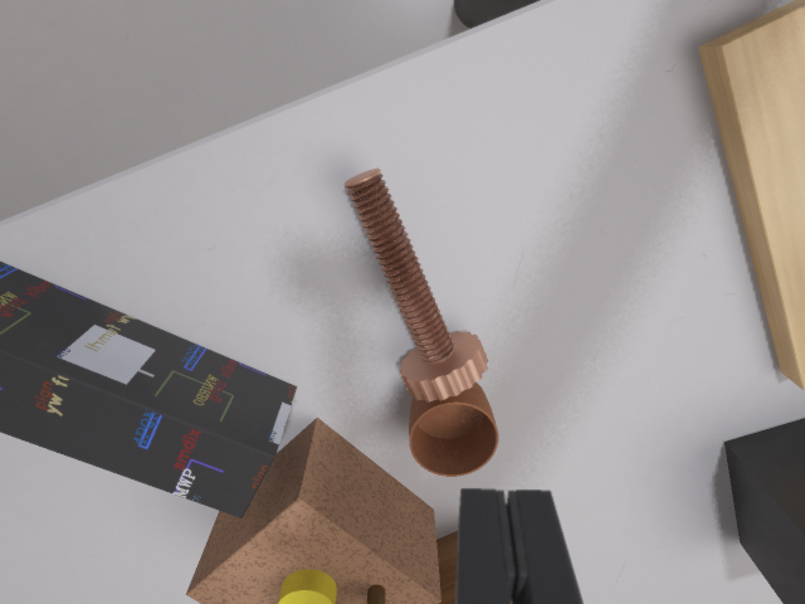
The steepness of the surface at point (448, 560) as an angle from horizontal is 90°.
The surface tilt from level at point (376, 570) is 0°.
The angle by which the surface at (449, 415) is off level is 0°.
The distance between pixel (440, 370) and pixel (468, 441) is 63 mm.
